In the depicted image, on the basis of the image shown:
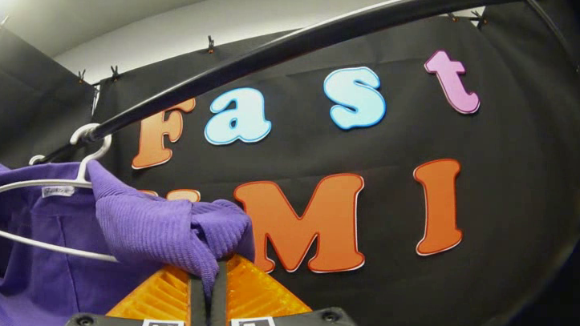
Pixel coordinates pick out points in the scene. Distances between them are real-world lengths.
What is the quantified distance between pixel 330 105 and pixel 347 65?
0.723ft

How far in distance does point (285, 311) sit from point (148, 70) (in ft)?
4.400

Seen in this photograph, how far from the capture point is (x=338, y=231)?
2.338 ft

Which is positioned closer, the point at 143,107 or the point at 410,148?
the point at 143,107

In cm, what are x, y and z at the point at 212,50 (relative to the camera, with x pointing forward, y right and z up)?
(105.1, -33.0, 59.8)

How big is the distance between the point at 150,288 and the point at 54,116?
1244 millimetres

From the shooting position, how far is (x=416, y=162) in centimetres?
75.4

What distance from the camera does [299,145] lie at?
2.675ft

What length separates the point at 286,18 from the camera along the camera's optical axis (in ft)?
3.976

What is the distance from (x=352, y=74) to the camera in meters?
0.886

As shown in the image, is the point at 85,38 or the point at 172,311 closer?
the point at 172,311

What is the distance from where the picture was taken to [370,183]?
0.750 m

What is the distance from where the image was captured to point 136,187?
824 mm

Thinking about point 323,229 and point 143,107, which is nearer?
point 143,107

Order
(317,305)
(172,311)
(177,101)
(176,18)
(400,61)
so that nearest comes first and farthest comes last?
1. (172,311)
2. (177,101)
3. (317,305)
4. (400,61)
5. (176,18)

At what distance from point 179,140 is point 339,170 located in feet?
1.897

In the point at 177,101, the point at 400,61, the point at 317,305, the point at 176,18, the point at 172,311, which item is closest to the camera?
the point at 172,311

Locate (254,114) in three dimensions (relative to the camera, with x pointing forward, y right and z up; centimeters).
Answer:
(87.9, -12.0, 19.3)

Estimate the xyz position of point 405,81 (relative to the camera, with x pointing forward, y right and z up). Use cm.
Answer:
(85.6, 45.6, 31.5)

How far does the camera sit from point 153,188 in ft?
2.673

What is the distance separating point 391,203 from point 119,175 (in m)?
0.984

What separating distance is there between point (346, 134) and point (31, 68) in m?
1.444

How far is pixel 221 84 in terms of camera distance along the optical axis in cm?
19.0
